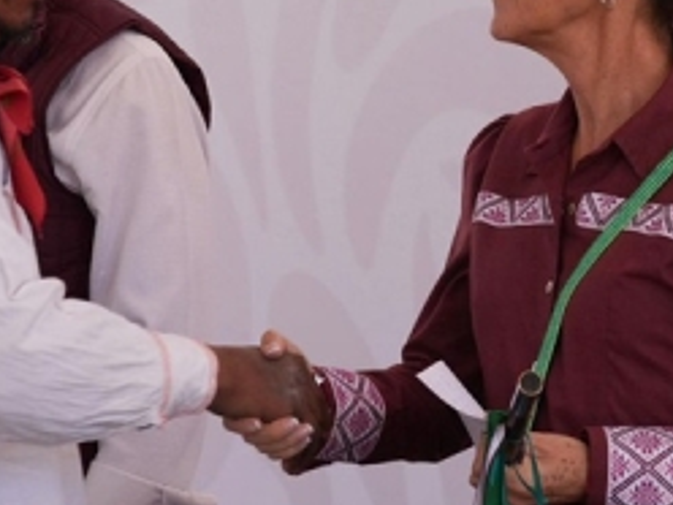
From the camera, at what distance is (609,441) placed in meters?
4.68

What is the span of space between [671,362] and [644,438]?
15 cm

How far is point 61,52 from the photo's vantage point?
18.7 feet

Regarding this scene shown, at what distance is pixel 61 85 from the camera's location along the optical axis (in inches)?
224

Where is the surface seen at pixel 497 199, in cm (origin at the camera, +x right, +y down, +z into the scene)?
(16, -5, 516)

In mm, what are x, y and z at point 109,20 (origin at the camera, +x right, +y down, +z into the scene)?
(-257, -263, 5739)

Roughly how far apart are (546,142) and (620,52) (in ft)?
0.42

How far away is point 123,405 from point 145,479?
3.62 ft

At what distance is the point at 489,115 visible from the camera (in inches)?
310

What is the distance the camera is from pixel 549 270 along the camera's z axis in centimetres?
496

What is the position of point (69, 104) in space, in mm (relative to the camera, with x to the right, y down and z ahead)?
(-299, -165, 5662)

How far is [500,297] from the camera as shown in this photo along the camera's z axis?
505cm

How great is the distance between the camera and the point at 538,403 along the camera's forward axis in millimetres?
4932

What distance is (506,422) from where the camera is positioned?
15.7 feet

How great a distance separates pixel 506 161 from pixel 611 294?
0.44 metres

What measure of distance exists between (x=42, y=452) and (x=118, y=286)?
0.83 metres

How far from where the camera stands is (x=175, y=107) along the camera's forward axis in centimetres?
569

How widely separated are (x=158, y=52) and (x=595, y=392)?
3.52 feet
